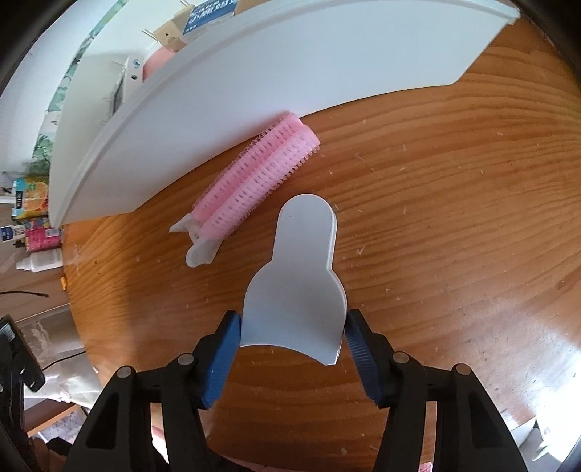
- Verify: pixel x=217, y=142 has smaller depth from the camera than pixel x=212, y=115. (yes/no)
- No
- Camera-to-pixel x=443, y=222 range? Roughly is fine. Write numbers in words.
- Four inches
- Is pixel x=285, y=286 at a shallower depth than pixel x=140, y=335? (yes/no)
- Yes
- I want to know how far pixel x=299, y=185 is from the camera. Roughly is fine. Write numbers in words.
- Five inches
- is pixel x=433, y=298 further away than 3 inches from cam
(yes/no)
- Yes
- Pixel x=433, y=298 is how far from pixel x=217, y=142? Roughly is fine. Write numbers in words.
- Six inches
